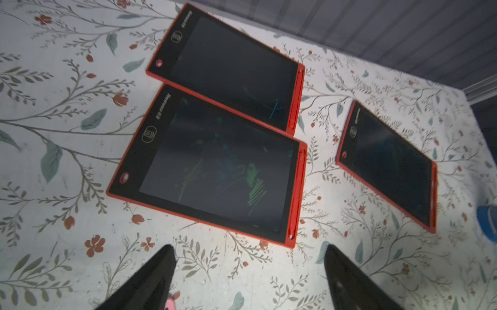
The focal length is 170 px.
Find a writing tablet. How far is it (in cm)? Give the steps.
Position in the image: (209, 166)
Opposite edges: (133, 138), (302, 188)
Apparent span = √((302 − 133)² + (188 − 138)²) = 176 px
Real span ≈ 22.3 cm
Distance from the camera = focal length × real span / apparent span = 170 × 22.3 / 176 = 21.5 cm
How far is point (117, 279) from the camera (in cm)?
16.4
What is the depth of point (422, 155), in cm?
35.4
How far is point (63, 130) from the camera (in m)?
0.184
